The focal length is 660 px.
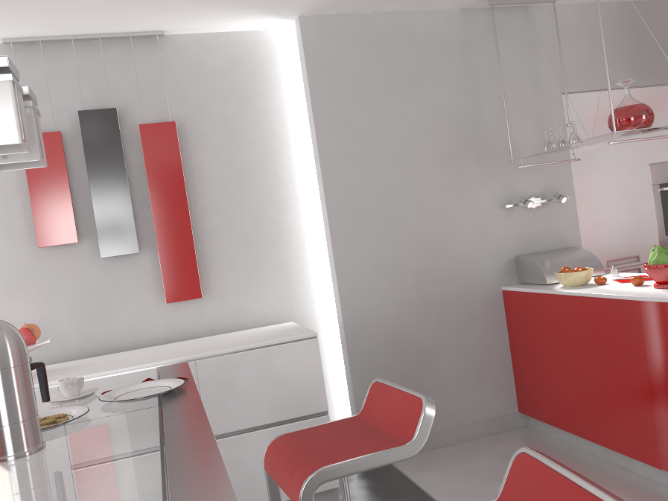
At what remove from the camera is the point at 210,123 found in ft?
12.5

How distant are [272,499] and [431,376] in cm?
202

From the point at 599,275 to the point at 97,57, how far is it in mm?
3136

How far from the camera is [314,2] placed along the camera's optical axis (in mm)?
3583

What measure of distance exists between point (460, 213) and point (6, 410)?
10.2ft

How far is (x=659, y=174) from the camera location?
440cm

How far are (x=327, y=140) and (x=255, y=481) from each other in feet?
6.16

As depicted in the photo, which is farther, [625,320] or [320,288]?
[320,288]

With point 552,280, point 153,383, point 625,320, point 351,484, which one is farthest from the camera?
point 552,280

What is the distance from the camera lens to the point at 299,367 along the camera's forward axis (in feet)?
10.6

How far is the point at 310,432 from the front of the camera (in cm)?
205

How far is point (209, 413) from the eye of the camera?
123 inches

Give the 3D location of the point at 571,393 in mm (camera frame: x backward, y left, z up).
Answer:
(-3509, -1274, -767)

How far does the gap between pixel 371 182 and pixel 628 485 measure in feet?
6.73

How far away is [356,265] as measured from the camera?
3819mm

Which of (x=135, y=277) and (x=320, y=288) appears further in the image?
(x=320, y=288)

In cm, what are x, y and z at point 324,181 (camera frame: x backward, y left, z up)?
(-378, 5, 40)

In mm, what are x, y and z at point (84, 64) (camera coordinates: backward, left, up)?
(-3650, 1363, 1017)

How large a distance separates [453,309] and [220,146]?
1.68 metres

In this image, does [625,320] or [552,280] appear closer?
[625,320]

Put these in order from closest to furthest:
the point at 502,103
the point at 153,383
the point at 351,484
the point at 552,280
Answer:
the point at 153,383, the point at 351,484, the point at 552,280, the point at 502,103

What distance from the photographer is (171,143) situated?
3.70m

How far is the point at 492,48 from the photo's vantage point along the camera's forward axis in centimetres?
408
